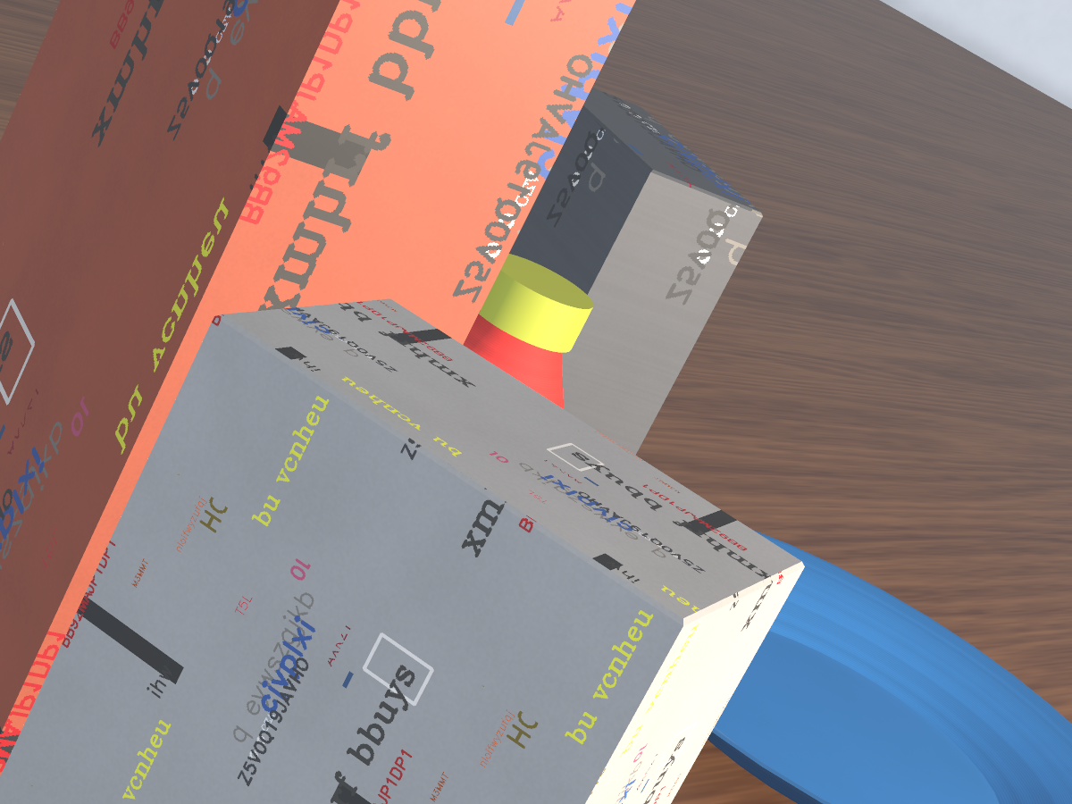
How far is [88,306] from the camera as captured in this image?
1.721ft

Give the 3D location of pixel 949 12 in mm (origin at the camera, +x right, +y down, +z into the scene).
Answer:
(775, -732, 4374)

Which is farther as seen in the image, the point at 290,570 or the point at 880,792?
the point at 880,792

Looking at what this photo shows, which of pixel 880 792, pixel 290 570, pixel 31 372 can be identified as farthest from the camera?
pixel 880 792

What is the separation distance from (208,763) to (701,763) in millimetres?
360

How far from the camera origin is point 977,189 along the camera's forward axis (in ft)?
8.065

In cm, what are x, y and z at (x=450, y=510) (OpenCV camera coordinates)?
(-1.4, 1.8, 38.0)

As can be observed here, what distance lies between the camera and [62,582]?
49.8cm

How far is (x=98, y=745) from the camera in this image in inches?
16.21

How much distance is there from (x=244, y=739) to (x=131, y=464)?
105 mm

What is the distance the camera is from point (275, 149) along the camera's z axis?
1.531 ft

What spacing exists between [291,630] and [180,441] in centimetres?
3.8

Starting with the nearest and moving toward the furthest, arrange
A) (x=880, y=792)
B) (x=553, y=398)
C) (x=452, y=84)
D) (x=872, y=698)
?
(x=452, y=84) → (x=553, y=398) → (x=880, y=792) → (x=872, y=698)

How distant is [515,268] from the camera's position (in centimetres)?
60.5

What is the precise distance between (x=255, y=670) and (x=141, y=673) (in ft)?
0.076

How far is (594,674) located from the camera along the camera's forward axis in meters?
0.372

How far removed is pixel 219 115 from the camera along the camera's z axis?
491 millimetres

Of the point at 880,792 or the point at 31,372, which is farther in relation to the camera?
the point at 880,792

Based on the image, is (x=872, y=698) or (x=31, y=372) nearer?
(x=31, y=372)

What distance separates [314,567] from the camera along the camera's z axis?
39.1 cm

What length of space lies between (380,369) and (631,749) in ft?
0.264

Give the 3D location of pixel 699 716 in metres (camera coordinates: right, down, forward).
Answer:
(0.029, 0.056, 0.414)

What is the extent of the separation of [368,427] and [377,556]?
21 millimetres
